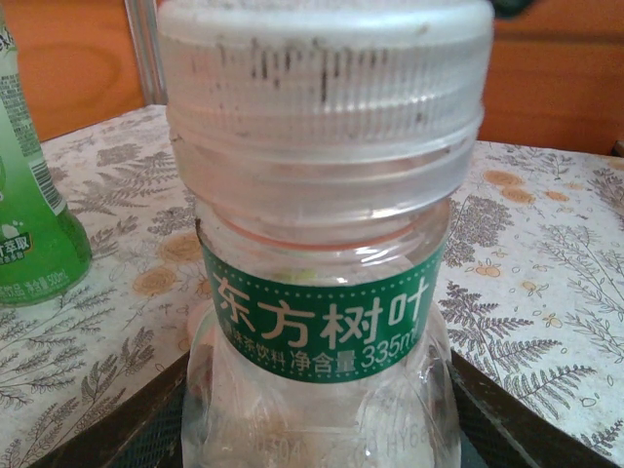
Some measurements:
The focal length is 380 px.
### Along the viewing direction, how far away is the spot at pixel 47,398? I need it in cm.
17.9 centimeters

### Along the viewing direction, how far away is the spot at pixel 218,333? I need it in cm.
8.1 centimeters

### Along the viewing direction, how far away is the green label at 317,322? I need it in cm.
6.2 centimeters

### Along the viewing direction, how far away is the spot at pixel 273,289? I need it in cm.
6.1 centimeters

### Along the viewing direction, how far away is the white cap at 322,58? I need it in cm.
4.8 centimeters

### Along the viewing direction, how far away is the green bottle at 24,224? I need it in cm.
21.0 centimeters

